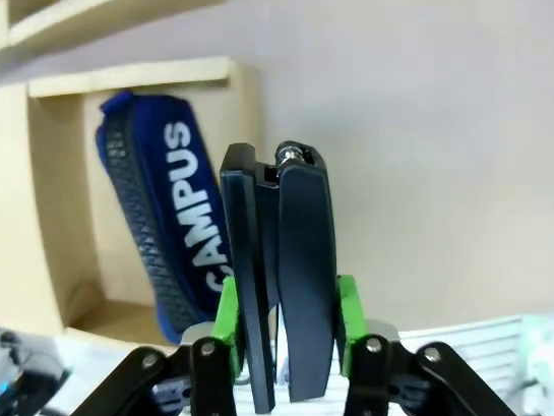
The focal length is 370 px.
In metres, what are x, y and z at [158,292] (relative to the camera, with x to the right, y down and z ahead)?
(-0.086, 0.061, 0.253)

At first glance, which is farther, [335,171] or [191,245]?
[335,171]

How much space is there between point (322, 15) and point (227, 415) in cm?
30.4

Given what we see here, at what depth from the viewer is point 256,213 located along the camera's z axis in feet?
0.358

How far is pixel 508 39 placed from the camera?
268 mm

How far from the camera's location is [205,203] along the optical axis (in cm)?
28.4

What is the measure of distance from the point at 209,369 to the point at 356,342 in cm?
4.3

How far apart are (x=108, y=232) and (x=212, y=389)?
1.042 ft

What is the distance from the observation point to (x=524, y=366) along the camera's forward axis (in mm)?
488

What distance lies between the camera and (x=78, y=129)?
1.067 ft

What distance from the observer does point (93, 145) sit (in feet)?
1.108

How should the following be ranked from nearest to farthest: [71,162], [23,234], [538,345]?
[23,234] → [71,162] → [538,345]

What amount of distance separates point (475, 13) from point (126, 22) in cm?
31.5

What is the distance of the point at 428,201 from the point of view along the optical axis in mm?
317

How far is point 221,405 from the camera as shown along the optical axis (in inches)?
3.19

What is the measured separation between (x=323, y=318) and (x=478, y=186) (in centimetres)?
25.5

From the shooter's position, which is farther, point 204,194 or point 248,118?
point 204,194

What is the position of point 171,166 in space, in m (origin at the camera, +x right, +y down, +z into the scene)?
(-0.079, -0.031, 0.269)

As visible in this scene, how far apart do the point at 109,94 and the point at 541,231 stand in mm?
452

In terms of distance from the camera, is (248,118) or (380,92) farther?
(380,92)

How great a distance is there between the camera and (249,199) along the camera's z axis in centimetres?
10.8

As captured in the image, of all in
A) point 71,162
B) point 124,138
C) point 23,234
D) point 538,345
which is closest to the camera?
point 124,138

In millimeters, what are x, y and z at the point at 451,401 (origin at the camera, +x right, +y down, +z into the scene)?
(47, 51, 82)
